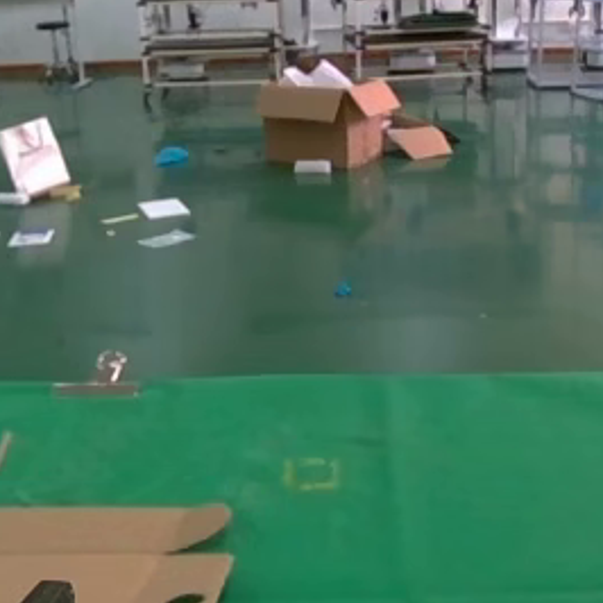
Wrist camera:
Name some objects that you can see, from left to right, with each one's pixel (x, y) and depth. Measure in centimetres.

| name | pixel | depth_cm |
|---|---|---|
| metal binder clip | [109, 368] | 80.6 |
| open cardboard box | [347, 128] | 426.0 |

